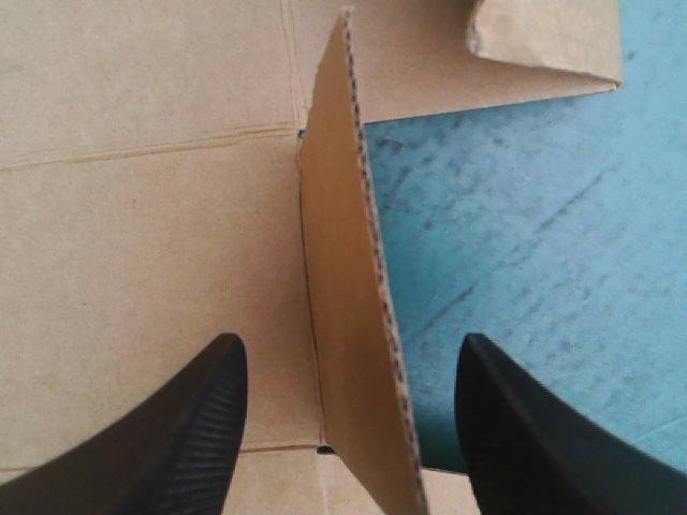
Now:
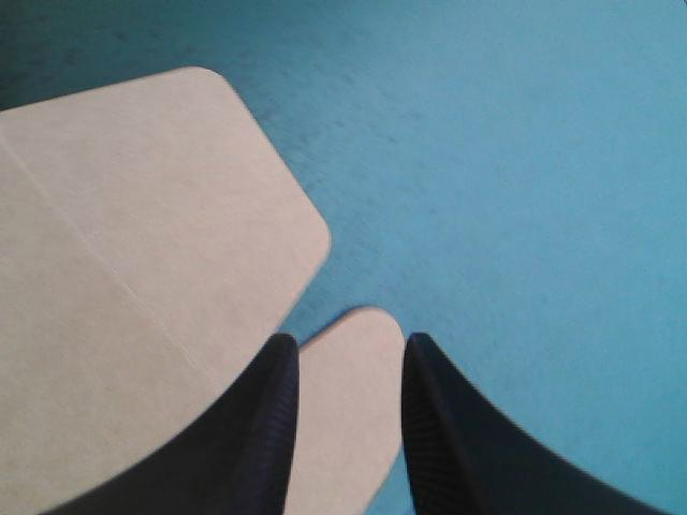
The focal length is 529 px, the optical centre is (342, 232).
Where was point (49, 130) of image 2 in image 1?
[193, 185]
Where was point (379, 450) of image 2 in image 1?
out of view
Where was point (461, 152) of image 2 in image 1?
out of view
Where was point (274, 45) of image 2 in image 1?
out of view
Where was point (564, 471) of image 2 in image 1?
on the gripper
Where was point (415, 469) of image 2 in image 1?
on the gripper
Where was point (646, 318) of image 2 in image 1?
out of view
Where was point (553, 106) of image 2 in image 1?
out of view
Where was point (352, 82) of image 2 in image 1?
out of view
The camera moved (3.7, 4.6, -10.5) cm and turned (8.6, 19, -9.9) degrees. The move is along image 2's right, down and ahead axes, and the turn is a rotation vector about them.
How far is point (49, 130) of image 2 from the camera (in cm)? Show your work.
In image 1: (193, 185)
Lens distortion: small
With the camera's turn undone = (193, 185) rotated by (-8.6, -19, 9.9) degrees = (-17, 218)
Shift in y = 218 - 130 = 88 px
Pixels from centre = 218 - 232 = -14 px
Depth = (focal length * move down - pixels from centre * move ahead) / shift = (529 * 4.6 - (-14) * (-10.5)) / 88 = (2433.4 - 147) / 88 = 2286.4 / 88 = 26.0 cm
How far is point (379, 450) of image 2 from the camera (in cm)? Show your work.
In image 1: out of view, so can't triangulate
Depth ~ 30.5 cm
